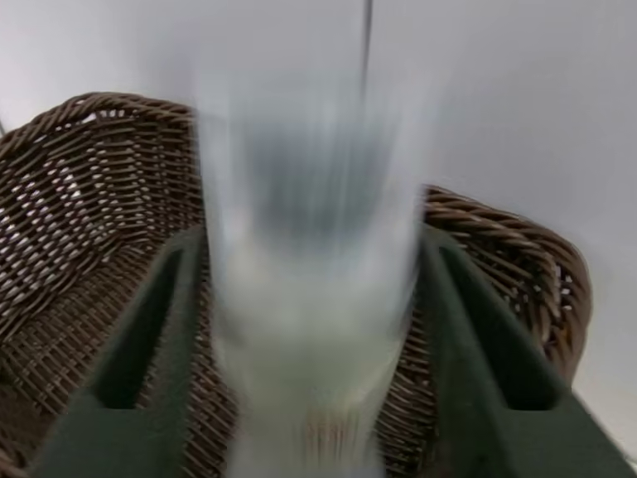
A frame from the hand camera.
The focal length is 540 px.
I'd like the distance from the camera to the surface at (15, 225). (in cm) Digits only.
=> 30
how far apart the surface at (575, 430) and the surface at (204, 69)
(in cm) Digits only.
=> 26
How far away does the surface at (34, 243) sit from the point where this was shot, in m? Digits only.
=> 0.31
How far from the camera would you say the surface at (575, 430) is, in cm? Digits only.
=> 8
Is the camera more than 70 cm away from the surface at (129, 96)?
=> no
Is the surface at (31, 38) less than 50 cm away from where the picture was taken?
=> yes
